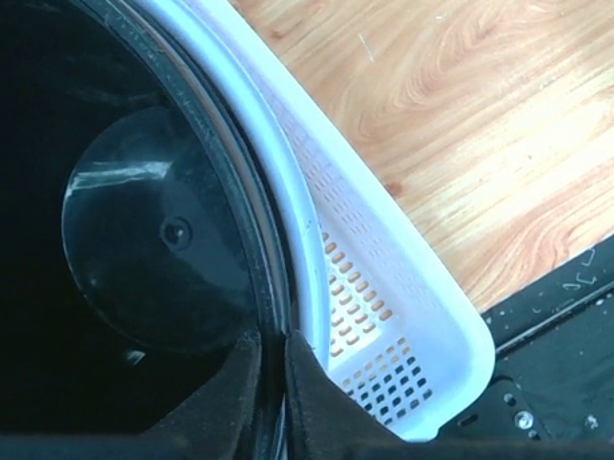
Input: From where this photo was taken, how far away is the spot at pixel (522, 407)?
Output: Approx. 17.3 inches.
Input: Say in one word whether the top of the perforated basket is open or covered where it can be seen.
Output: Open
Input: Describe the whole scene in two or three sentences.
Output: A large, round, glossy black object with a pale rim beside it fills the left side of the view, with black gripper fingers at its edge. Next to it is a white plastic basket with rows of small holes, resting on a light wood-grain surface. A dark, scuffed surface with metal screws is visible at the lower right.
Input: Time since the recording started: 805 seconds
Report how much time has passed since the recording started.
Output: 805 seconds
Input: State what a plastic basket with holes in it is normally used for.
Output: It is normally used for holding or storing items, or for draining things that have been washed.
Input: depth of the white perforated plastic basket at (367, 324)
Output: Approx. 17.5 inches.
